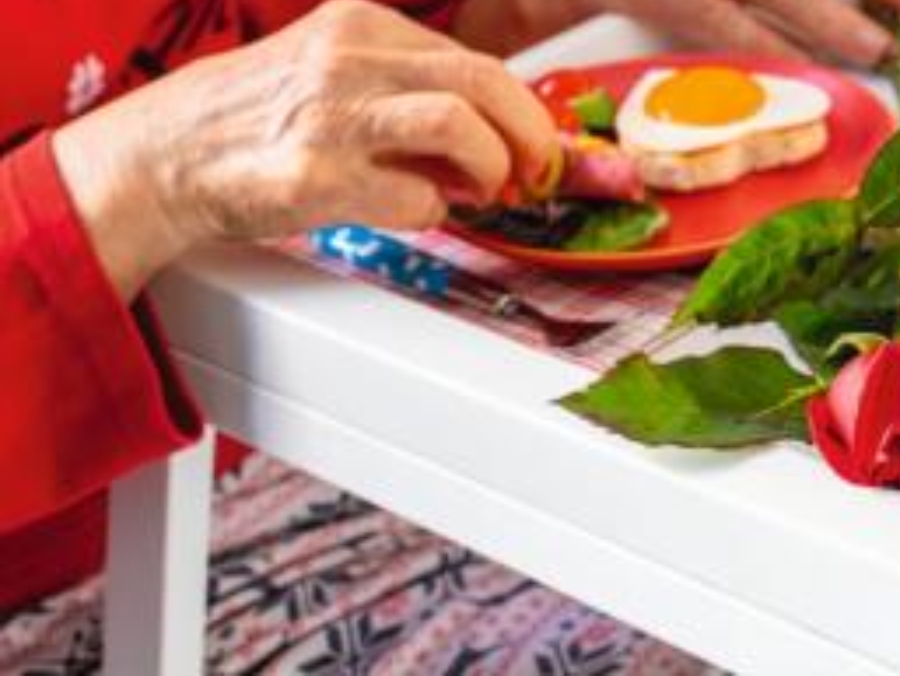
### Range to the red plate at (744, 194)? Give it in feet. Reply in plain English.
That's 4.7 ft.

